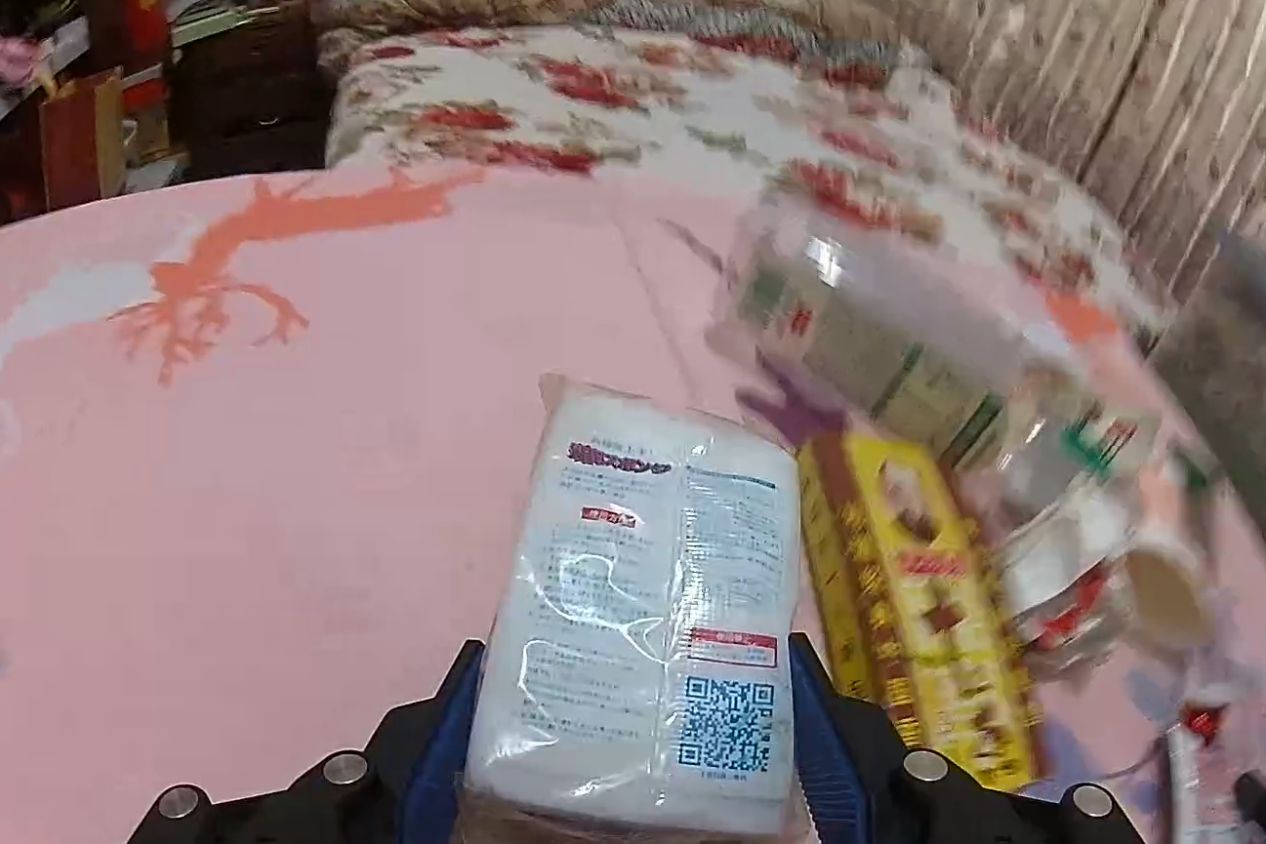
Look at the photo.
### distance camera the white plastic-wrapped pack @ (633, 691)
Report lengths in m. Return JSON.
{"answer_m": 0.100}

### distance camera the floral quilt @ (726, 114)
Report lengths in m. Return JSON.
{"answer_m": 0.685}

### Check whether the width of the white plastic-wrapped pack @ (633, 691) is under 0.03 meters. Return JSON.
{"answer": false}

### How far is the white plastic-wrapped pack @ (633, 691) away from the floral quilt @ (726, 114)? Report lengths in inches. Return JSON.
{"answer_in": 32.5}

